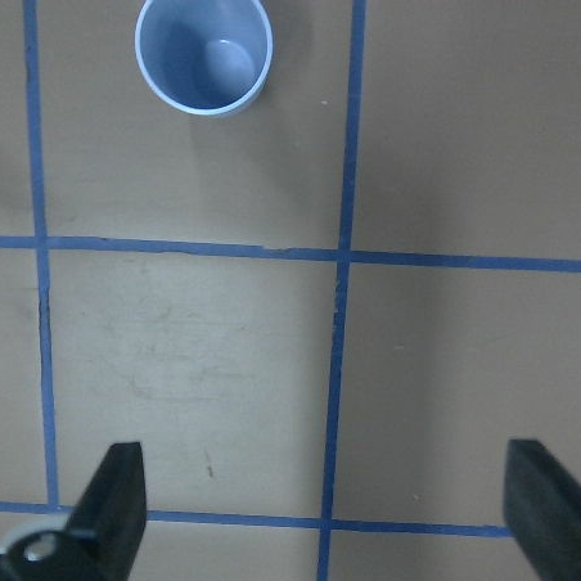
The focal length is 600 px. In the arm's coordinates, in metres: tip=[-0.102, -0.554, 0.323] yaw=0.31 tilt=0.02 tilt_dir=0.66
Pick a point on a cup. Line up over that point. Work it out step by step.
Cup: pixel (202, 50)
Going straight down, the gripper lands at: (295, 274)
Error right in the picture ~ -0.066 m
Error up in the picture ~ 0.168 m
Picture right, in the arm's axes = (cos(yaw), sin(yaw)) = (cos(0.31), sin(0.31)) = (0.952, 0.305)
Picture up, in the arm's axes = (-sin(yaw), cos(yaw)) = (-0.305, 0.952)
Move = error right * picture right + error up * picture up = -0.066 * (0.952, 0.305) + 0.168 * (-0.305, 0.952) = (-0.114, 0.140) m
New position = tip + move = (-0.102, -0.554) + (-0.114, 0.140) = (-0.216, -0.414) m
Distance to move = sqrt((-0.114)**2 + 0.140**2) = 0.181 m
Lined up before moving (within 0.02 m)? 0.181 >= 0.02, so no
